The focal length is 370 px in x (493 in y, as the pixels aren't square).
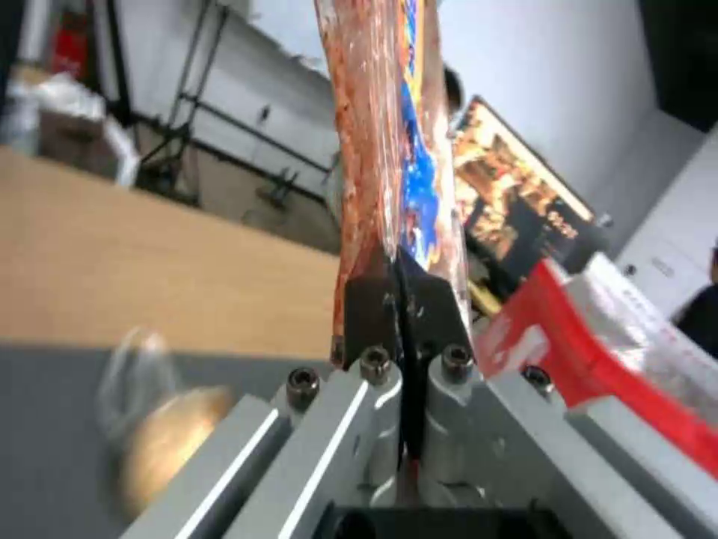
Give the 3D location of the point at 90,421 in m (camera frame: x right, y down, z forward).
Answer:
(-0.220, 0.093, 0.296)

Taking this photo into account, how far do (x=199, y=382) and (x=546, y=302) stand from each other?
376 mm

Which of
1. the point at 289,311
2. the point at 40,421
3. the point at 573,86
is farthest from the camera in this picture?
the point at 573,86

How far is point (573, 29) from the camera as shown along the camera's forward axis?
11.583ft

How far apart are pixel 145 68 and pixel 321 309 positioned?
8.382ft

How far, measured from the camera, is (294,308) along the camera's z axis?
1.900ft

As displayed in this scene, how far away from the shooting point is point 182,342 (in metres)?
0.405

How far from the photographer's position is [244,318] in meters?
0.492

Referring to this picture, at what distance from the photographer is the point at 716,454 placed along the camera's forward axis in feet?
0.930

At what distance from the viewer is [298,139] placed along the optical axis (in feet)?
10.614

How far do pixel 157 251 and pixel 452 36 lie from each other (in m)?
3.182

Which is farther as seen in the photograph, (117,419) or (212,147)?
(212,147)

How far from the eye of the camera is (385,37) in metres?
0.147

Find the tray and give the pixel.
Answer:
(389, 142)

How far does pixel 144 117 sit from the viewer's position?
259.4cm

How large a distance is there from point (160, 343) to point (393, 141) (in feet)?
1.078

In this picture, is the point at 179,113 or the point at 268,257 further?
the point at 179,113

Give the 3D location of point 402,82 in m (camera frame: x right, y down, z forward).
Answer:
(0.019, -0.060, 0.155)
